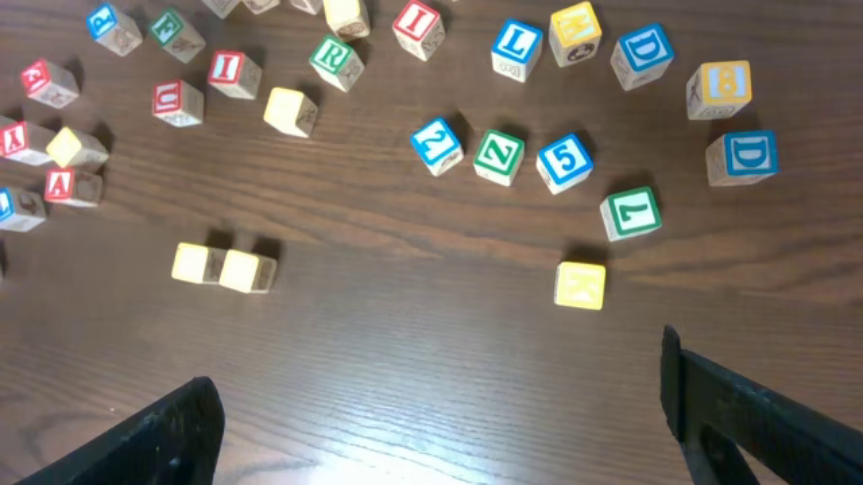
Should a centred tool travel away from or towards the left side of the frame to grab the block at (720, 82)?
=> away from
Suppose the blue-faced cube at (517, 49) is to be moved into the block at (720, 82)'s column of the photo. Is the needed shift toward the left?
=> no
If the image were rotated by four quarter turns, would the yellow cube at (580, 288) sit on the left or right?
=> right
